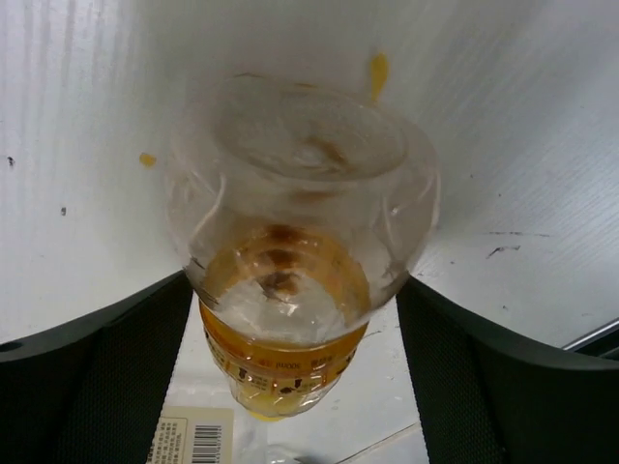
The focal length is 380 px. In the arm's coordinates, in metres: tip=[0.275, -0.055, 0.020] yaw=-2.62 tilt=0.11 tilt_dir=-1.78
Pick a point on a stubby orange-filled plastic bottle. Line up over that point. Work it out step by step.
Stubby orange-filled plastic bottle: pixel (304, 188)
Where the gripper would land: (293, 279)
Offset right in the image: about 0.004 m
Offset up in the image: about 0.044 m
Image right, in the arm's axes = (cos(yaw), sin(yaw)) = (cos(-2.62), sin(-2.62)) = (-0.867, -0.498)
Image up, in the arm's axes = (-sin(yaw), cos(yaw)) = (0.498, -0.867)
Move = offset right * image right + offset up * image up = 0.004 * (-0.867, -0.498) + 0.044 * (0.498, -0.867) = (0.018, -0.040) m
Target = tip + move = (0.275, -0.055) + (0.018, -0.040) = (0.293, -0.095) m
Distance to move = sqrt(0.018^2 + (-0.040)^2) = 0.044 m
Lined up before moving (within 0.02 m)? 0.044 >= 0.02, so no
